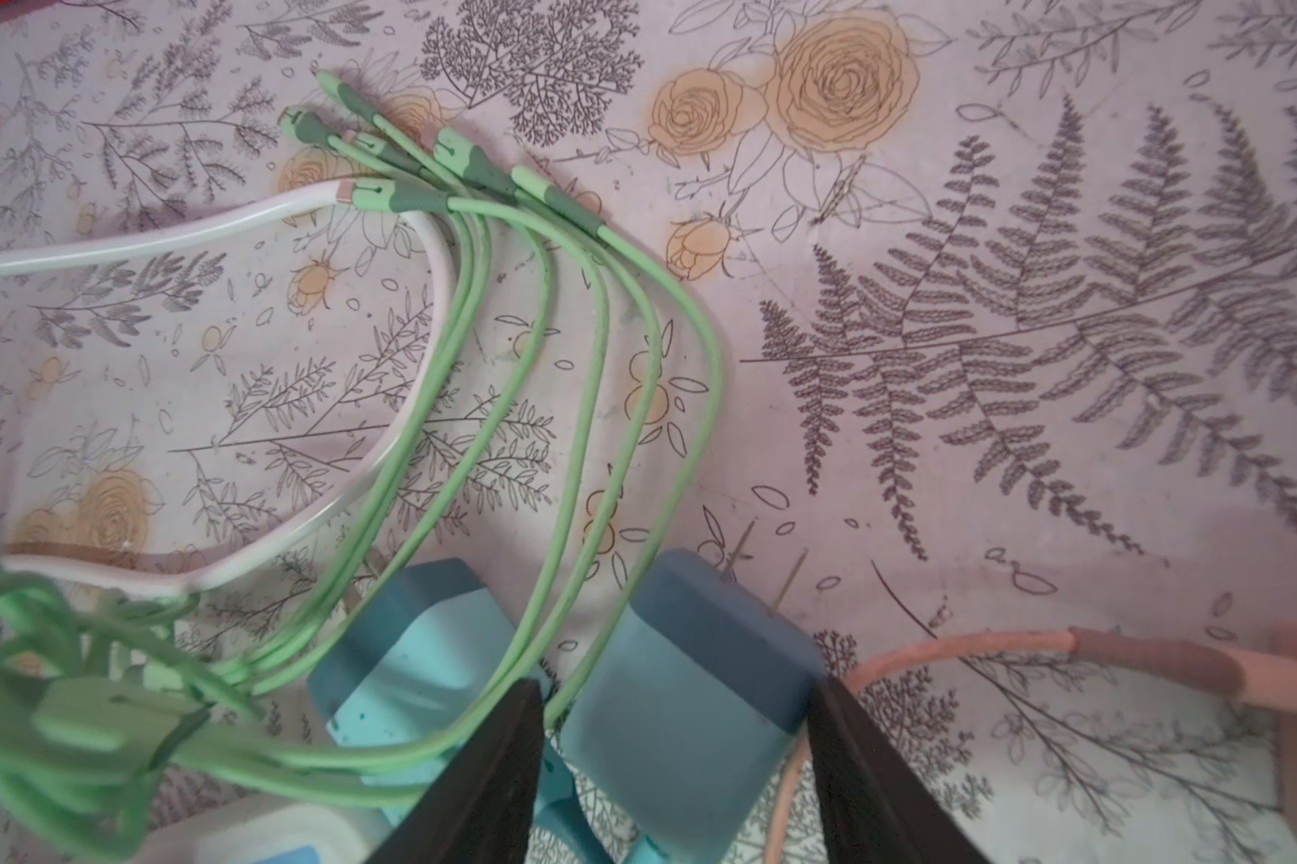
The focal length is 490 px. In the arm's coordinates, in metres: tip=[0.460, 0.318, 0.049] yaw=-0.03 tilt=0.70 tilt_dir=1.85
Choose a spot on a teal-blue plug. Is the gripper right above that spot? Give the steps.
Teal-blue plug: at (687, 721)
Where the gripper would land: (684, 705)
Offset right in the picture ≈ 0.001 m
Offset up in the picture ≈ -0.003 m
Picture right, in the arm's axes = (cos(yaw), sin(yaw)) = (cos(-0.03), sin(-0.03)) = (1.000, -0.030)
Picture up, in the arm's axes = (-sin(yaw), cos(yaw)) = (0.030, 1.000)
Move = offset right · picture right + offset up · picture up = 0.001 · (1.000, -0.030) + (-0.003) · (0.030, 1.000) = (0.001, -0.003) m
Target = tip + move = (0.460, 0.318) + (0.001, -0.003) = (0.461, 0.315) m
Distance to move = √(0.001² + (-0.003)²) = 0.003 m
Lined up (within 0.02 m)? 0.003 < 0.02, so yes
